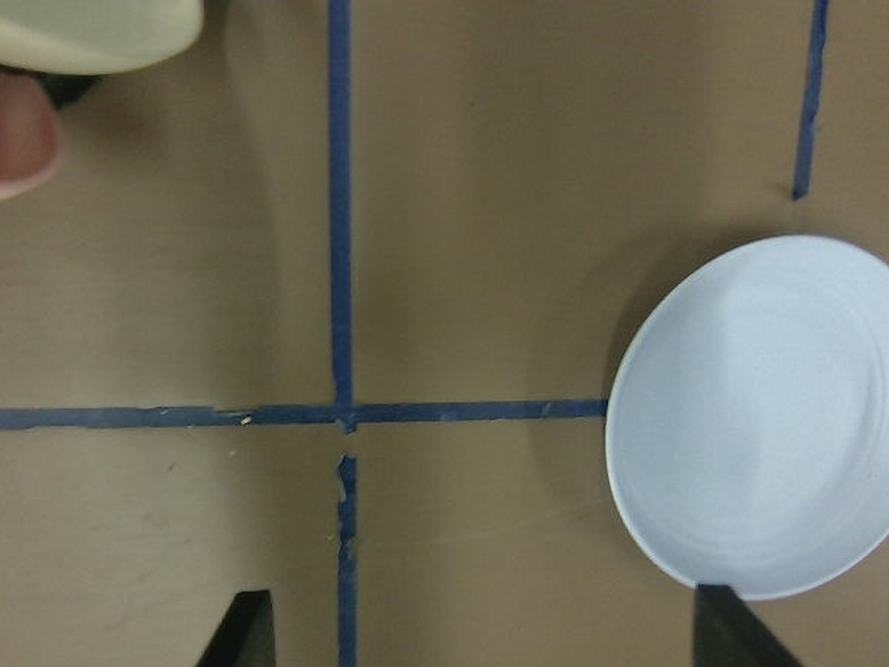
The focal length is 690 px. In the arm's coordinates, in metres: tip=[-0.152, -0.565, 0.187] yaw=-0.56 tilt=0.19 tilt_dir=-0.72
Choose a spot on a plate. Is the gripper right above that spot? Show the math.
Plate: at (750, 437)
Where the gripper would land: (381, 418)
Gap right in the picture ≈ 0.209 m
Gap up in the picture ≈ -0.023 m
Picture right, in the arm's axes = (cos(yaw), sin(yaw)) = (cos(-0.56), sin(-0.56)) = (0.847, -0.531)
Picture up, in the arm's axes = (-sin(yaw), cos(yaw)) = (0.531, 0.847)
Move = gap right × picture right + gap up × picture up = 0.209 × (0.847, -0.531) + (-0.023) × (0.531, 0.847) = (0.165, -0.130) m
Target = tip + move = (-0.152, -0.565) + (0.165, -0.130) = (0.013, -0.695) m
Distance to move = √(0.165² + (-0.130)²) = 0.210 m
Lined up (within 0.02 m)? 0.210 ≥ 0.02, so no
